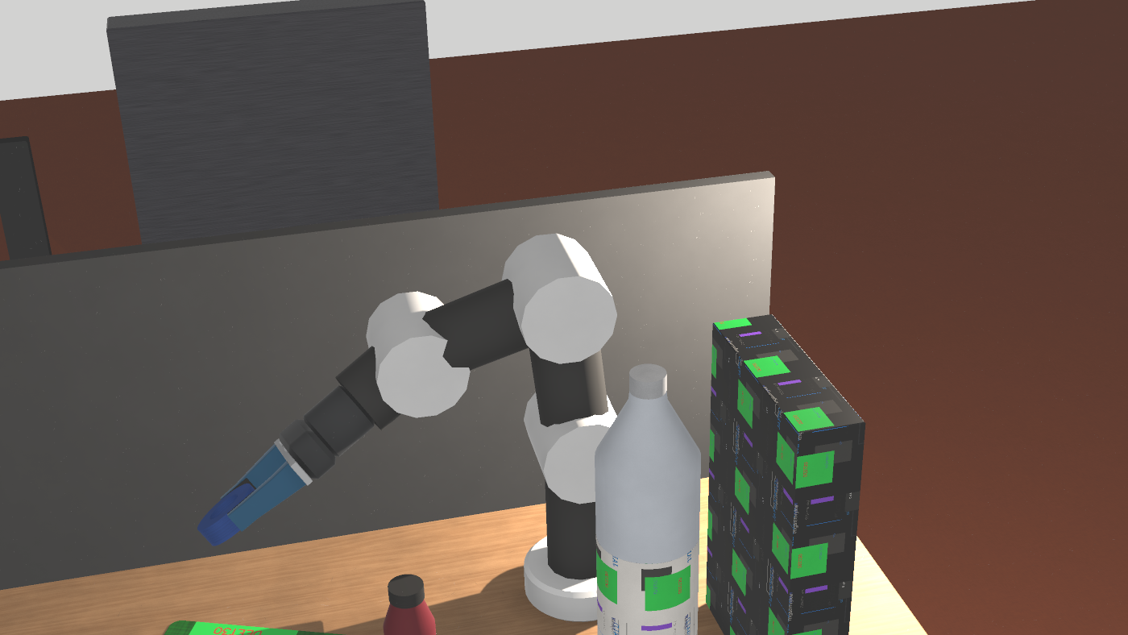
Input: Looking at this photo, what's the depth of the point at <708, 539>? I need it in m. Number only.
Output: 1.41
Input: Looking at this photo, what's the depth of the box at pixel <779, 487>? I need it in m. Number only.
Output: 1.20
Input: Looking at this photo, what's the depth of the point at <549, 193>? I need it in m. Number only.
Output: 4.48
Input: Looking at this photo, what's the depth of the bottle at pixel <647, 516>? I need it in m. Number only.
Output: 1.23
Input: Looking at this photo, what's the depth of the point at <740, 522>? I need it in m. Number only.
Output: 1.31
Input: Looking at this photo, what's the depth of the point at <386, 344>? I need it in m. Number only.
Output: 1.34
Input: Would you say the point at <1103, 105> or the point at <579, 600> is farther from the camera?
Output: point at <1103, 105>
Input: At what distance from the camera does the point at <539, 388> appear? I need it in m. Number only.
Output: 1.35
